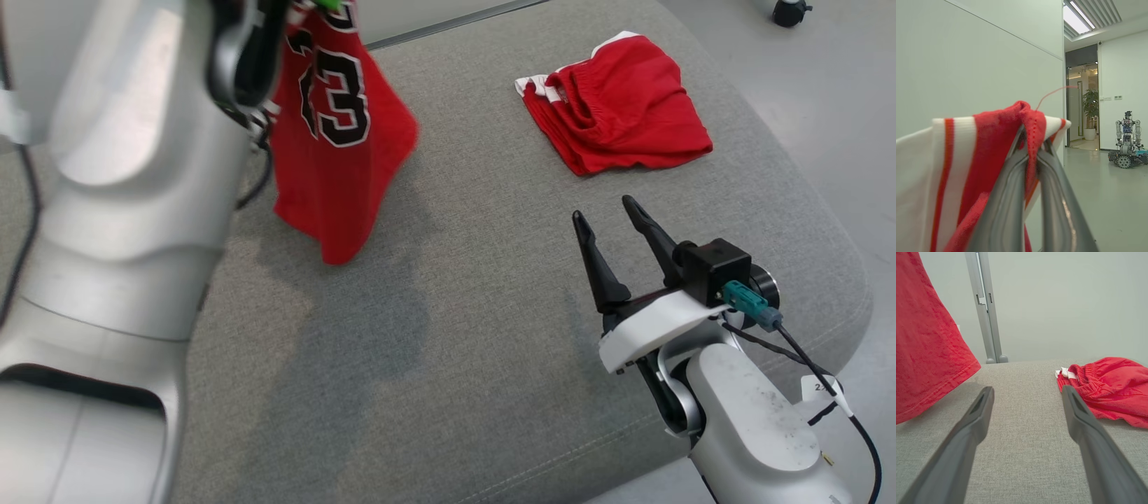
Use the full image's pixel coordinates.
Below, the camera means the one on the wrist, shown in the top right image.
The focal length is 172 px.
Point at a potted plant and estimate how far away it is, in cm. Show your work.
Position in the image: (1090, 108)
Edge pixels: (1090, 89), (1091, 140)
Apparent size = √((1091 − 1090)² + (140 − 89)²) = 51 px
Actual size ≈ 124.4 cm
Distance from the camera = focal length × actual size / apparent size = 172 × 124.4 / 51 = 419.5 cm
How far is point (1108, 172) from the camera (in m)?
2.256
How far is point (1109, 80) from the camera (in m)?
3.349
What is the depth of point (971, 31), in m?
0.557
